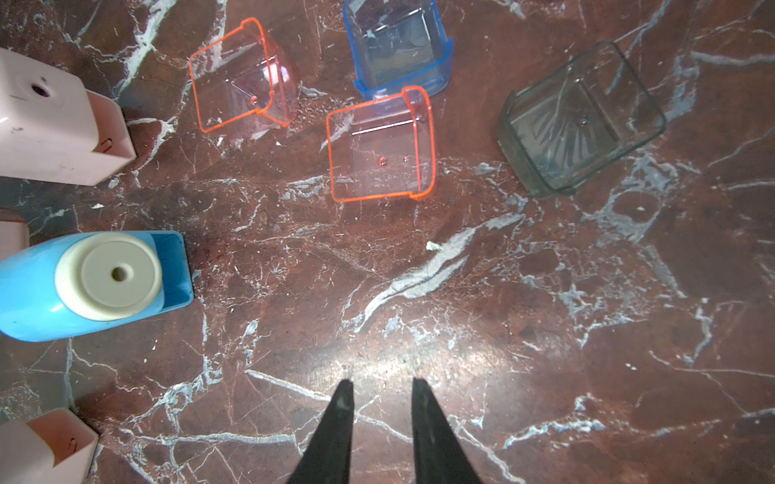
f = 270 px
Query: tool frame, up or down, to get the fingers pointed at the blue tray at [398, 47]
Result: Up.
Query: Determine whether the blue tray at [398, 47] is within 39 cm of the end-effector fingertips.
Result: Yes.
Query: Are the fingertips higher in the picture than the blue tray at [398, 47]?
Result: No.
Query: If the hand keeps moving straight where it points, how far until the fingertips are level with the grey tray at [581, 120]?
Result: 10.4 cm.
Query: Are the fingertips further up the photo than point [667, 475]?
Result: Yes.
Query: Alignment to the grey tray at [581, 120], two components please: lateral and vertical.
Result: 11.3 cm right / 7.5 cm up.
